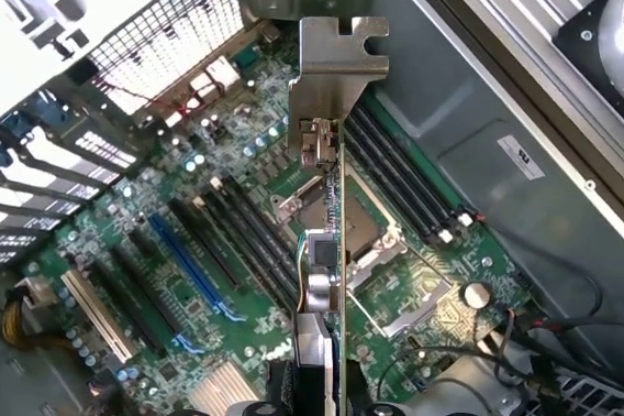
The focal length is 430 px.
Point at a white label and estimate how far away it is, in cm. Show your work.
Position in the image: (511, 145)
Endpoints: (503, 137), (537, 178)
Span in pixels = √((537 − 503)² + (178 − 137)²) = 53 px
Real span ≈ 3.0 cm
Depth = focal length × real span / span in pixels = 430 × 3.0 / 53 = 24.3 cm
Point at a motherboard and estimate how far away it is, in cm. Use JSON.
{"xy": [174, 278], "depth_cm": 35.7}
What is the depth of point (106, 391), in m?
0.29
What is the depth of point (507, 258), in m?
0.35
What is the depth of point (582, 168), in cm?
20.4
